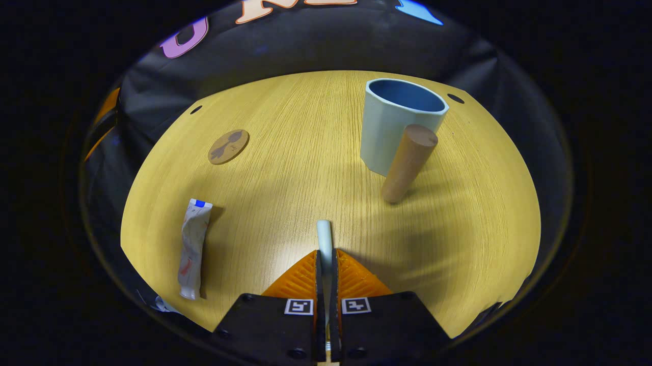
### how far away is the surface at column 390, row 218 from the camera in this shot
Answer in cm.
About 15 cm.

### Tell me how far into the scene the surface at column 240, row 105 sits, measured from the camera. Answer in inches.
About 12 in.

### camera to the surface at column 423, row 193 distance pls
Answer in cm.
About 16 cm.

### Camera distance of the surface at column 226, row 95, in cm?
About 38 cm.

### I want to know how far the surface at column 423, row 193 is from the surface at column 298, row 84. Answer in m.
About 0.40 m.

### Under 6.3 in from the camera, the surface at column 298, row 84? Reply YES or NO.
NO.

